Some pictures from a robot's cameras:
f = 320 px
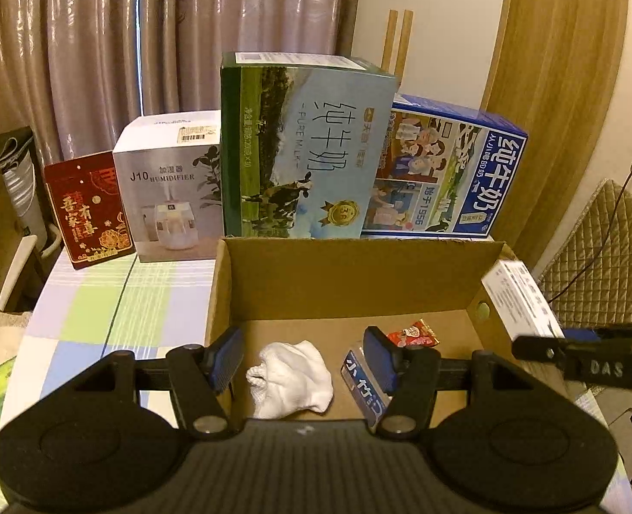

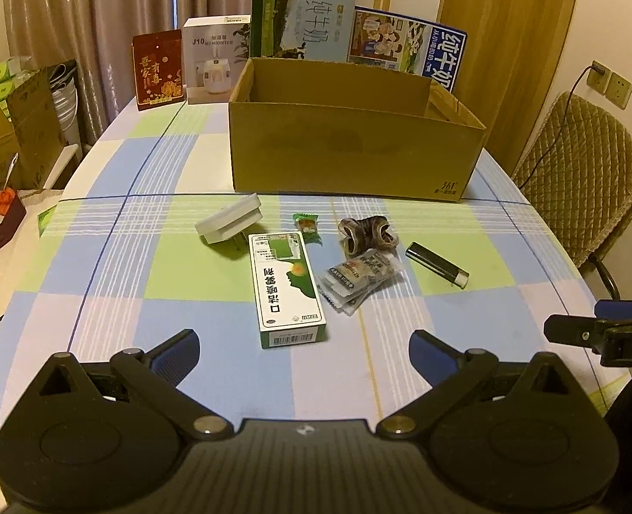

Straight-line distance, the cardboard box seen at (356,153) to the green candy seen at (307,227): 11.5 centimeters.
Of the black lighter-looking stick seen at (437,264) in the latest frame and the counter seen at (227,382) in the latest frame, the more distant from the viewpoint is the black lighter-looking stick.
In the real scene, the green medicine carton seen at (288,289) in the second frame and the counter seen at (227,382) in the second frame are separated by 9.9 centimeters, point to point.
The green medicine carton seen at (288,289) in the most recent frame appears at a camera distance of 28.8 centimeters.
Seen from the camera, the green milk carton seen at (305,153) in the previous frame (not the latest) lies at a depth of 37.7 centimeters.
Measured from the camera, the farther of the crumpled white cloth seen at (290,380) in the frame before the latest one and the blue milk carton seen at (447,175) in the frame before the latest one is the blue milk carton.
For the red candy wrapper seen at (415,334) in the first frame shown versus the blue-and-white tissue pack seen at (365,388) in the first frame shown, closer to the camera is the blue-and-white tissue pack.
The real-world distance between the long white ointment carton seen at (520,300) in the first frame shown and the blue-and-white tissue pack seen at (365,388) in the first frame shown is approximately 16.9 centimeters.
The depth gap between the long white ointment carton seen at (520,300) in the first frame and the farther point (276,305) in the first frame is 16.2 centimeters.
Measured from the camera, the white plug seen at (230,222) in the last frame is 31.8 centimeters away.
